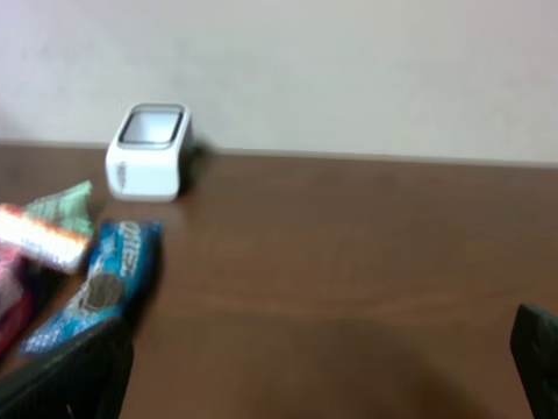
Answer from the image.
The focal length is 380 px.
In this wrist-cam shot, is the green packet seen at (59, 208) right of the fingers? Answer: no
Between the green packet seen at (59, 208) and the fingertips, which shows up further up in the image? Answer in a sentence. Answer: The green packet seen at (59, 208) is further up in the image.
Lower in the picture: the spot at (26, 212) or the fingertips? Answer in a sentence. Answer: In the picture, the fingertips appear lower than the spot at (26, 212).
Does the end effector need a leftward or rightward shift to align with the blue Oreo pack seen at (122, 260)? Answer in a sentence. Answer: In the photo, the blue Oreo pack seen at (122, 260) is found to the left of the gripper.
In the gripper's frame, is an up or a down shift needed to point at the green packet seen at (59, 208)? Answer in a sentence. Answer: To aim directly at the green packet seen at (59, 208), the end effector must shift, in its own frame, down.
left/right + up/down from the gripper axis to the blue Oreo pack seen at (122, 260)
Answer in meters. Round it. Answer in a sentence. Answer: The sideways and vertical offset from the gripper's axis to the blue Oreo pack seen at (122, 260) is 0.16 meters left and 0.10 meters down.
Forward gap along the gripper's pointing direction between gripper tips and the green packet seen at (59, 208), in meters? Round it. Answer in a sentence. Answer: To be level with the green packet seen at (59, 208), the gripper must still advance 0.28 meters.
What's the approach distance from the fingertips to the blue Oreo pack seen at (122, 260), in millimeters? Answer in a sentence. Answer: The remaining forward travel before the fingers are even with the blue Oreo pack seen at (122, 260) is 190 millimeters.
